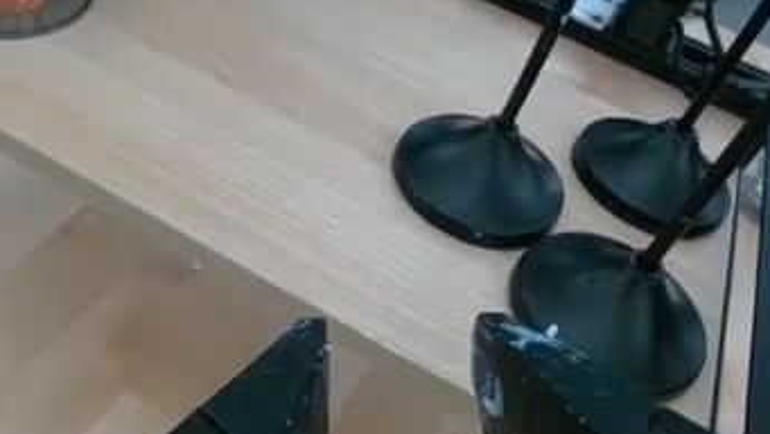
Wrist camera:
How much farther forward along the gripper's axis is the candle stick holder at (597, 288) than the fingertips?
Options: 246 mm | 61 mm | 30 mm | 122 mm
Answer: 122 mm
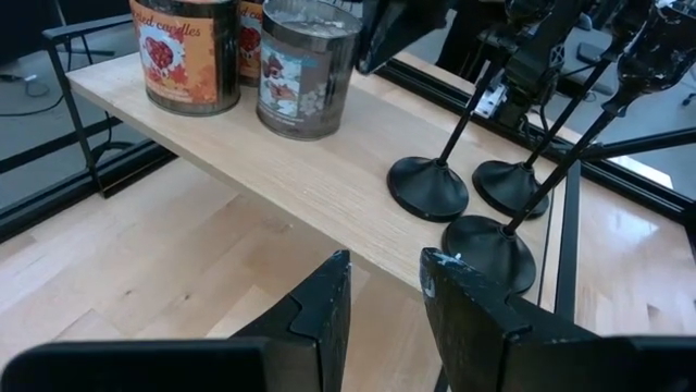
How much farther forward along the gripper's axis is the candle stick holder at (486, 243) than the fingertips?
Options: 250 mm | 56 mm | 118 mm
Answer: 118 mm
